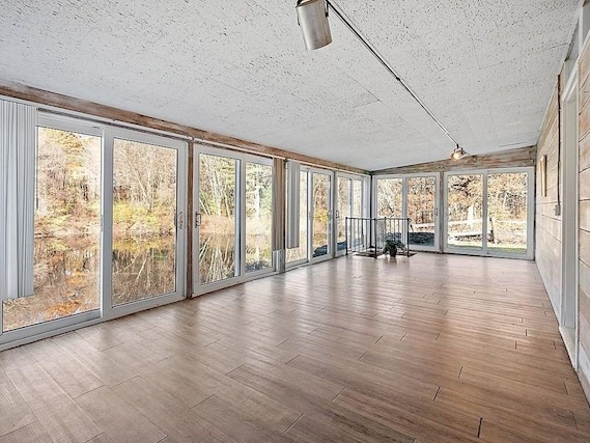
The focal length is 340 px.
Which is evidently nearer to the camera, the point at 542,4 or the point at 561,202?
the point at 542,4

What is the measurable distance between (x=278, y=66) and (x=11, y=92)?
2.06m

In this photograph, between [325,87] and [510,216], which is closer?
[325,87]

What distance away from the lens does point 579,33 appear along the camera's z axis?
219 centimetres

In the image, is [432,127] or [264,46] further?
[432,127]

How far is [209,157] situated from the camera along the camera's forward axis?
4476mm

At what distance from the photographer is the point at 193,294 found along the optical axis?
4.21 meters

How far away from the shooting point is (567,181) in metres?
2.83

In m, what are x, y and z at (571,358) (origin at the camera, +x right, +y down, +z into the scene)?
(1.94, 0.96, 2.38)

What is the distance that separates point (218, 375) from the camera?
7.53 feet

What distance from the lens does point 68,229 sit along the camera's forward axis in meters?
3.12

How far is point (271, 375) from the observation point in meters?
2.29

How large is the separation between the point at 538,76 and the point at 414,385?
117 inches

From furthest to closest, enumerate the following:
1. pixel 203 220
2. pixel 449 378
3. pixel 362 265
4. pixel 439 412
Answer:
pixel 362 265, pixel 203 220, pixel 449 378, pixel 439 412

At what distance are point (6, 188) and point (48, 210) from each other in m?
0.41

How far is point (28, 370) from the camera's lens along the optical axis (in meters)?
2.38

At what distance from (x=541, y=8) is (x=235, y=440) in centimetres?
302

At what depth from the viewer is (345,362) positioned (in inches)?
96.0

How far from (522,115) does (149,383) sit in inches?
200

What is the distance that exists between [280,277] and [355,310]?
1918 mm

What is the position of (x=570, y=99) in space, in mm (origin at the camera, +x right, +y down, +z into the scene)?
(2299, -1019, 2832)

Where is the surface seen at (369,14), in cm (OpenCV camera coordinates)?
(46, -127, 210)

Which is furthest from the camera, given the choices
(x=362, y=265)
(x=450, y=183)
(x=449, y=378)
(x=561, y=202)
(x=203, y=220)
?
(x=450, y=183)
